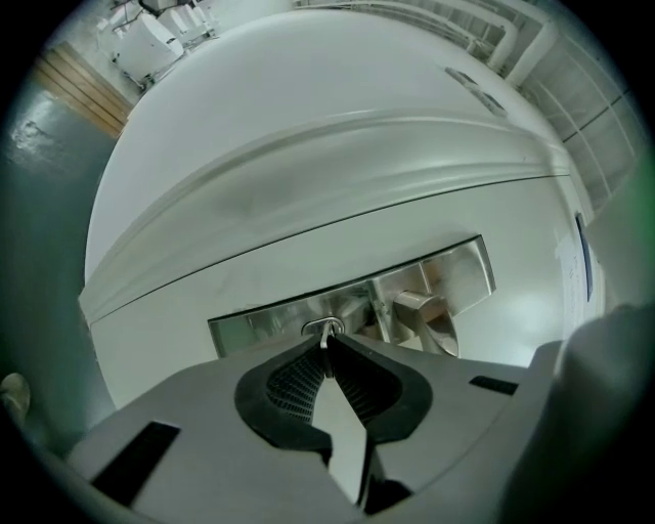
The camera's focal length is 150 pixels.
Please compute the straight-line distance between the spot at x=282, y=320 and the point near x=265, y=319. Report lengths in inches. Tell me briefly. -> Roughly 0.7 inches in a straight line.
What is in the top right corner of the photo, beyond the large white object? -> There are white pipes or rails there.
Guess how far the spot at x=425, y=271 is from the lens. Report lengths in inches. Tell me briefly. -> Roughly 5.0 inches.
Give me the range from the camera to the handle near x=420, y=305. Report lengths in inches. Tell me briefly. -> Close to 3.2 inches.
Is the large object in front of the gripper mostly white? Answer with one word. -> Yes
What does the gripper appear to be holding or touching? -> Its tips appear to be at a small shiny metal loop or hook.
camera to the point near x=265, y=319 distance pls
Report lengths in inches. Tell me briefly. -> 5.2 inches.
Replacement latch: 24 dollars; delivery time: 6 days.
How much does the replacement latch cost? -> The replacement latch costs 24 dollars.
